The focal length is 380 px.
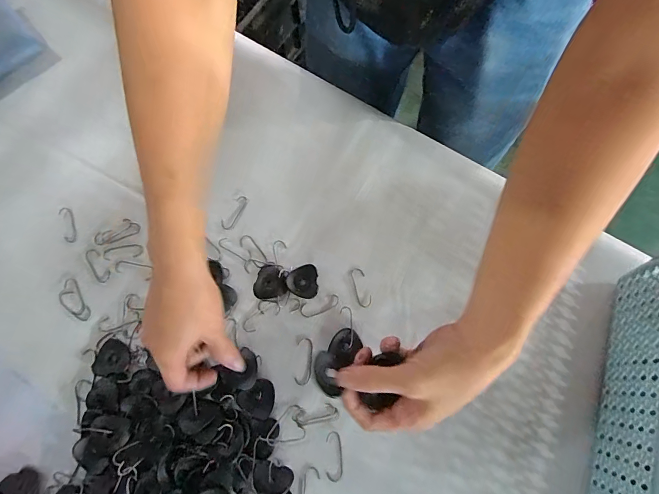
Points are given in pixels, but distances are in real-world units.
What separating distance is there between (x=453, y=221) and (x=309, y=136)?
194 mm

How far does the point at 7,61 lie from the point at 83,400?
0.42m

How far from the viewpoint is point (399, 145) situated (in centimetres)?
45.4

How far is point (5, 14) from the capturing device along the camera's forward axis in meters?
0.48

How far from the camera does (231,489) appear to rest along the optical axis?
0.34 meters

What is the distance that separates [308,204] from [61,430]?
1.097 feet

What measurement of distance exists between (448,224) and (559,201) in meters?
0.17

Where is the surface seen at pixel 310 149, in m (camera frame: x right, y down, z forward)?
(-0.022, -0.115, 0.445)

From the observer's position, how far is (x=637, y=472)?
287 millimetres

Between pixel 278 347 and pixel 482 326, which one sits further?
pixel 278 347

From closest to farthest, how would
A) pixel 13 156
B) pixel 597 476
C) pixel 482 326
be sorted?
1. pixel 482 326
2. pixel 597 476
3. pixel 13 156

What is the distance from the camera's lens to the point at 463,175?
0.45 m

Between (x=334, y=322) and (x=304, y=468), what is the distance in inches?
5.44

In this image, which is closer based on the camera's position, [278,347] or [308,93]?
[278,347]

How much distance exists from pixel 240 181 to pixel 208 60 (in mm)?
182

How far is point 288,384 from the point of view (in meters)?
0.38

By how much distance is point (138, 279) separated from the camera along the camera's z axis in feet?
1.32

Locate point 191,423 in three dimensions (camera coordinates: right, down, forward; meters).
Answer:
(-0.131, 0.167, 0.358)

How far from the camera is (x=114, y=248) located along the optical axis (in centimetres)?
41.3

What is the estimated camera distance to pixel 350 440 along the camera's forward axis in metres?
0.36

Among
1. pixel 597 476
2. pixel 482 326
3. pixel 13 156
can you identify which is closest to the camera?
pixel 482 326

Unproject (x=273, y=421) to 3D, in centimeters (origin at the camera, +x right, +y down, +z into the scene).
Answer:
(-5.4, 16.8, 36.5)
